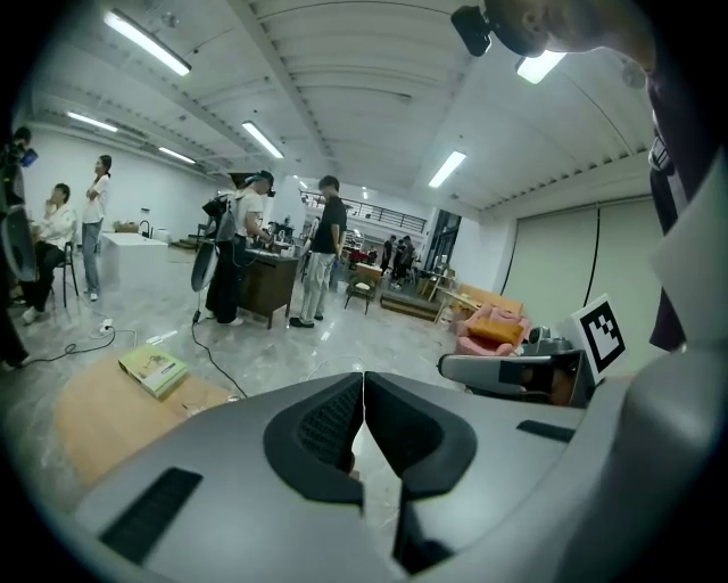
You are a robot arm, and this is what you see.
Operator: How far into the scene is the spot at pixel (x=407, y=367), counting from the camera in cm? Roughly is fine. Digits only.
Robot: 175
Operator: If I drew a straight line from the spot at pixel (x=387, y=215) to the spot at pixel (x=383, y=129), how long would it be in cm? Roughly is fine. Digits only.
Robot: 294
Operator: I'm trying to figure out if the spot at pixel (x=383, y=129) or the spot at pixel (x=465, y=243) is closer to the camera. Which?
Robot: spot at pixel (x=383, y=129)
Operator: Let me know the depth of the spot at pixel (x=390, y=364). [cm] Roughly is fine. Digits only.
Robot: 172
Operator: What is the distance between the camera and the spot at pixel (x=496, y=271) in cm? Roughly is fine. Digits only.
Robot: 310
